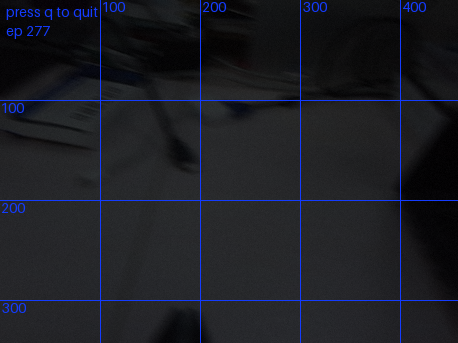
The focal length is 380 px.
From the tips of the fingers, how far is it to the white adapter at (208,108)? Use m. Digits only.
0.407
